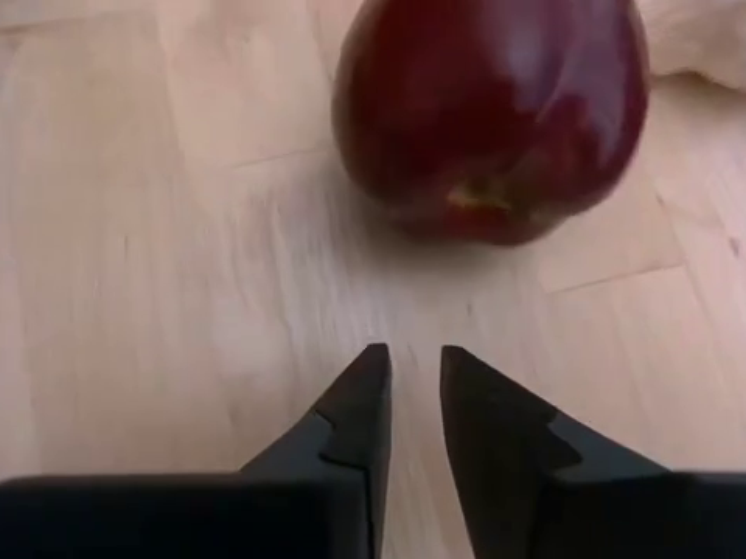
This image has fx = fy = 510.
What about the dark red apple seen at (491, 115), within 10 centimetres of the jaw tips?

yes

